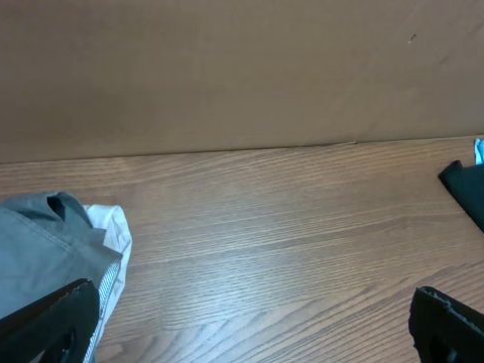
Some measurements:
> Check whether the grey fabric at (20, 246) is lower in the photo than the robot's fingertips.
No.
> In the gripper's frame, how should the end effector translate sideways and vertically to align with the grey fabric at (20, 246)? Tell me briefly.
Move the gripper 23.2 centimeters left and 12.5 centimeters down.
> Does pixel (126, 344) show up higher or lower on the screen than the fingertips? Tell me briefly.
In the shot, pixel (126, 344) appears lower than the fingertips.
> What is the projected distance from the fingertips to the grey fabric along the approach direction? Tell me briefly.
Still 18.8 centimeters.
